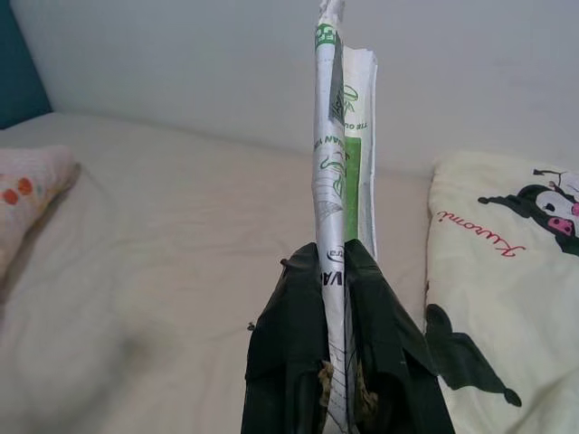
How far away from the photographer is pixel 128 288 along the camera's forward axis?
0.584m

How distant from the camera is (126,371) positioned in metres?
0.480

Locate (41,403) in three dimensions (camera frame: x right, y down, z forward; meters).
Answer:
(-0.308, 0.233, 0.446)

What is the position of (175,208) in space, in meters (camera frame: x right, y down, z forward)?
(-0.248, -0.012, 0.775)

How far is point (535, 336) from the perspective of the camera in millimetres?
471

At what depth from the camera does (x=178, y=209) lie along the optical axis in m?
0.773

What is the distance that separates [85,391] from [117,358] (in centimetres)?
5.0

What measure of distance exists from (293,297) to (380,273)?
0.023 m

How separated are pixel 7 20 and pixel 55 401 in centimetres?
106.0

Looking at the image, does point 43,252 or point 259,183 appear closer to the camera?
point 43,252

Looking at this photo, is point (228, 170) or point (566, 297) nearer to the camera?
point (566, 297)

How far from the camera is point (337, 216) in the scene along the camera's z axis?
9.4 centimetres

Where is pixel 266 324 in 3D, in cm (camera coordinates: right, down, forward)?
(-0.5, 2.2, 7.3)

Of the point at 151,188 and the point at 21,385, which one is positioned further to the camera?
the point at 151,188

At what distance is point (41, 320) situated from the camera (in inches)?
20.99

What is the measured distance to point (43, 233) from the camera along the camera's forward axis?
0.681 m

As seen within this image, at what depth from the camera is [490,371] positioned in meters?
0.430

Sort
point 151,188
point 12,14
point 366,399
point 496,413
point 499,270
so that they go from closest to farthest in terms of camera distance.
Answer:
1. point 366,399
2. point 496,413
3. point 499,270
4. point 151,188
5. point 12,14

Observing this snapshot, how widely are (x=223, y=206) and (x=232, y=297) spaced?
0.256 metres

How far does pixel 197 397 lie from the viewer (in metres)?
0.458

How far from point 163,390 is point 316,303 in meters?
0.473

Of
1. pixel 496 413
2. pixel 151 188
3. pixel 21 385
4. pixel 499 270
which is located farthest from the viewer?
pixel 151 188

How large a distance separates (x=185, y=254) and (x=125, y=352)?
0.197 meters
